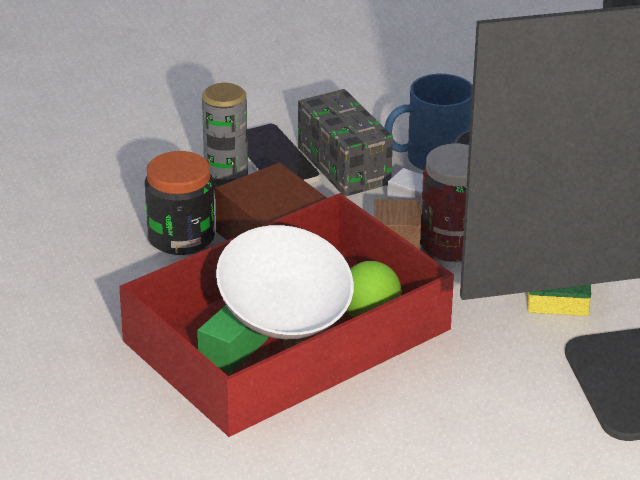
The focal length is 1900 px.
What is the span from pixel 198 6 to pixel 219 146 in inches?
19.75

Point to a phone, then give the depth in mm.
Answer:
(277, 150), 2378 mm

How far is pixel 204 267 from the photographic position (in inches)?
82.32

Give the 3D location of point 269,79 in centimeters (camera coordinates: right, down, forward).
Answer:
(-6.8, -21.5, 254.0)

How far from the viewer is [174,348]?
6.471 feet

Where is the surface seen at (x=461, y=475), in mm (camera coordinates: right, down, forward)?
(142, 236, 1897)

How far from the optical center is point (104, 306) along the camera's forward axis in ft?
6.966

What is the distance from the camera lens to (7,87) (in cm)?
251.8

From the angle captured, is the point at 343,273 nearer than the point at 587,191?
No

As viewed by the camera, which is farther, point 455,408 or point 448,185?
point 448,185

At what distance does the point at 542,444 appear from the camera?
1937 millimetres

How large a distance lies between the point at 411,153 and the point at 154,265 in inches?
14.87

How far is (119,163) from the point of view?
93.17 inches

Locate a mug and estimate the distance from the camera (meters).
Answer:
(433,115), 2.307 meters

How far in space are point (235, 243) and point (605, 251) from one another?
0.401 meters

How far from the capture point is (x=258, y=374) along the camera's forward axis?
1925 millimetres

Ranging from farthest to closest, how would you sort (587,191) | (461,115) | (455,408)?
(461,115), (455,408), (587,191)

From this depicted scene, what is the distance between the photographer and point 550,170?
1.824 metres

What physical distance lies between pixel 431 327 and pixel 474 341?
5.0 centimetres
